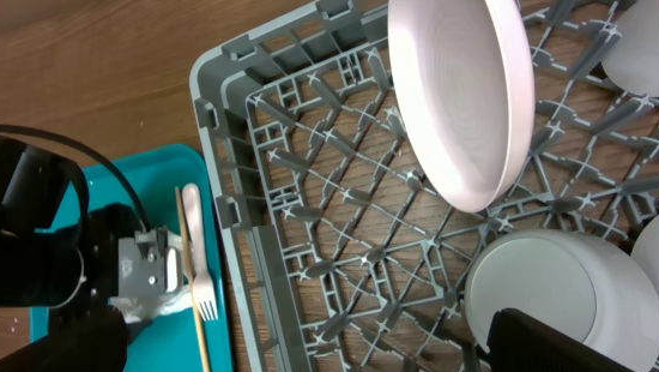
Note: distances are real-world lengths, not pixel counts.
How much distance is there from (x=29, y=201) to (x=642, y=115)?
1.582ft

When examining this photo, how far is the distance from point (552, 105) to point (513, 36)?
7.64 inches

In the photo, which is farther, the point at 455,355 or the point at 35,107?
the point at 35,107

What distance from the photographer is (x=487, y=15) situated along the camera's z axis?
229 millimetres

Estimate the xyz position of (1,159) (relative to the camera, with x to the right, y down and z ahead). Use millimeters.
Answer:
(-227, -19, 254)

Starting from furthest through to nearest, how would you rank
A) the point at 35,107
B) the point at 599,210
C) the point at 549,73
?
the point at 35,107
the point at 549,73
the point at 599,210

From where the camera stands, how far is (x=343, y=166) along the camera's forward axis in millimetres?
402

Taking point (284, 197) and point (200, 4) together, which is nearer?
point (284, 197)

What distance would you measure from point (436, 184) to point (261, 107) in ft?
0.62

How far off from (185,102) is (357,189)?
0.810ft

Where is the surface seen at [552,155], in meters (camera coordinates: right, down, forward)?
(0.194, -0.027, 0.349)

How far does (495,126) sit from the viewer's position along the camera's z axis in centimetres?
24.9

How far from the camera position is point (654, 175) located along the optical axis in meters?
0.32

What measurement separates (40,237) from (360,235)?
0.28 meters

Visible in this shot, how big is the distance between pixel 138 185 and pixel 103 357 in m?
0.45

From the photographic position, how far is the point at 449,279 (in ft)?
1.18

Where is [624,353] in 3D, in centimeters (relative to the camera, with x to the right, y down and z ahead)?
(16.9, 9.6, 23.1)

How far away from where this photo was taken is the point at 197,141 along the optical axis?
0.47m

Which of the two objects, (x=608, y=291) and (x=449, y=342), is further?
(x=449, y=342)

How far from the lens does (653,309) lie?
248 mm

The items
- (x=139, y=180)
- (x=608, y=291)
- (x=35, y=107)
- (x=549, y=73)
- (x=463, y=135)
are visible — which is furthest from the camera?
(x=35, y=107)

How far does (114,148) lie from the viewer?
1.653 feet

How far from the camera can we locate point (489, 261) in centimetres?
29.3
